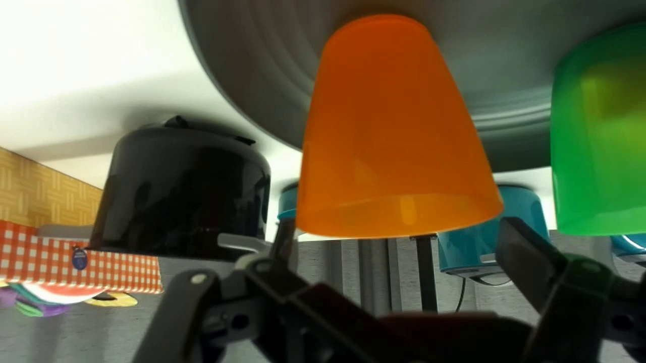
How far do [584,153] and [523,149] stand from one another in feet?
0.282

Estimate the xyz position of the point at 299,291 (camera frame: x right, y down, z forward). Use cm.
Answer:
(-0.6, 2.8, 9.7)

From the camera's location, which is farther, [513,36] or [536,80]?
[536,80]

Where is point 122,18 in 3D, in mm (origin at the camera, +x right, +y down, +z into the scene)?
(-85, -69, 156)

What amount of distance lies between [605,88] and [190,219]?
212 millimetres

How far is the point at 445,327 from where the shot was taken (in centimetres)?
9.1

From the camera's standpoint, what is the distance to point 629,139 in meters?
0.140

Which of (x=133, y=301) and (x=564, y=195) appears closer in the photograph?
(x=564, y=195)

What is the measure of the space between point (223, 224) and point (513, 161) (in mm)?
187

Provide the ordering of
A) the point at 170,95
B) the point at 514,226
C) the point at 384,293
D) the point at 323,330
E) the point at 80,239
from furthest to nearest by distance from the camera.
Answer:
the point at 384,293
the point at 80,239
the point at 170,95
the point at 514,226
the point at 323,330

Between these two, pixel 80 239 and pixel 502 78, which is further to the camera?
pixel 80 239

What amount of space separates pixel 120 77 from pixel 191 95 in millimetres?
36

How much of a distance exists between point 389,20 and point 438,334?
0.375 ft

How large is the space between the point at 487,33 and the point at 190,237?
0.185 m

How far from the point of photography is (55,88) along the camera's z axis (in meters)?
0.207

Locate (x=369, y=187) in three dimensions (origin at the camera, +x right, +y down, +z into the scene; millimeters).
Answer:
(14, 2, 113)

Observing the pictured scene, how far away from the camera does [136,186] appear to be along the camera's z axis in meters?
0.220

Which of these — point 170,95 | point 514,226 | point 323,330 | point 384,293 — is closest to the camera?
point 323,330

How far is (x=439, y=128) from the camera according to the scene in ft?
0.399

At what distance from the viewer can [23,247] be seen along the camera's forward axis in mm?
279

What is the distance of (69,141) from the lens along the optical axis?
0.898 ft

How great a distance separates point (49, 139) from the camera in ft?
0.889

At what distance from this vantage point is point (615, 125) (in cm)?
14.4
